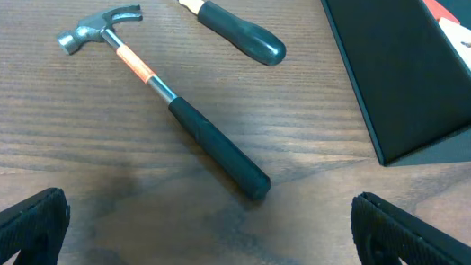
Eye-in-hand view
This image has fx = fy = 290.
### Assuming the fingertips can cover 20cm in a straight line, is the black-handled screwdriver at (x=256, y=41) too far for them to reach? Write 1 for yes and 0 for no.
0

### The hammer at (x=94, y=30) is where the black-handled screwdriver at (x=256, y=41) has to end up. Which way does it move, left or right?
Left

